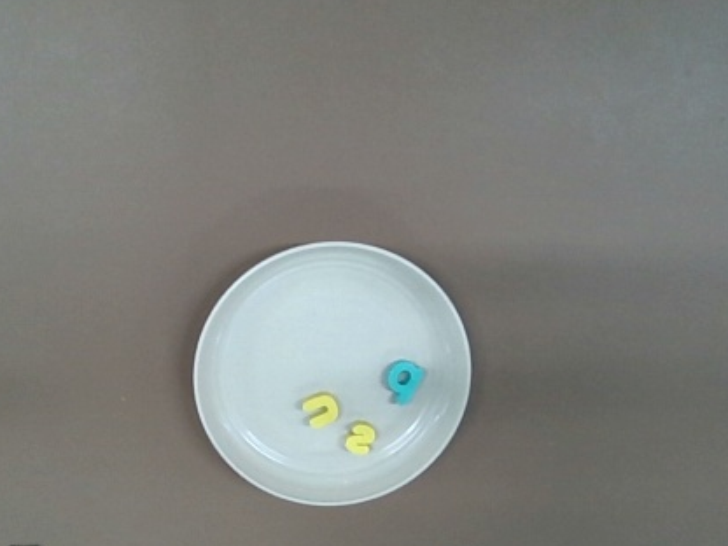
Tell me the distance from the viewpoint to point (207, 303).
1: 17.8 cm 2: 48.0 cm 3: 29.2 cm
2
Along the viewing direction, how far away is the beige plate at (289, 335)?
1: 48.9 cm 2: 26.7 cm
1
Which of these is closer to the viewer: point (27, 34) or point (445, 433)?
1: point (445, 433) 2: point (27, 34)
2
How far is point (420, 116) from me, looking through this camera?
1: 47.9 cm 2: 26.8 cm
1
